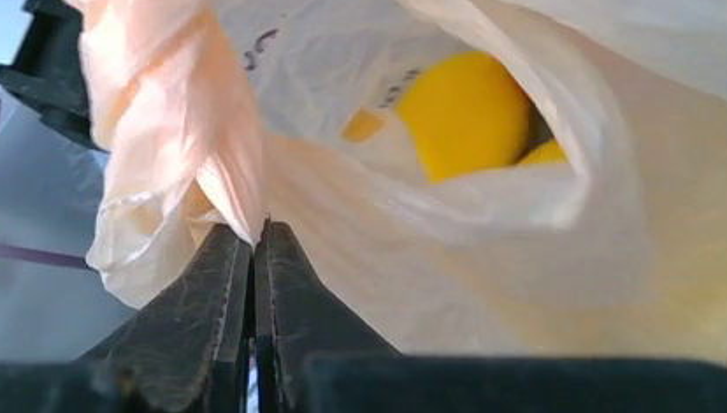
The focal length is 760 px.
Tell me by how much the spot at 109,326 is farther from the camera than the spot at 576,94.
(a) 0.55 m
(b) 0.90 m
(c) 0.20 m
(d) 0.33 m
(d) 0.33 m

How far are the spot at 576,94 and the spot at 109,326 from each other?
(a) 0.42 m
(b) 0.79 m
(a) 0.42 m

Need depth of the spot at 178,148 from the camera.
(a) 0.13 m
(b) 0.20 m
(a) 0.13 m

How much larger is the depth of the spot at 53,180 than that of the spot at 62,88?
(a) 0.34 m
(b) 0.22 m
(b) 0.22 m

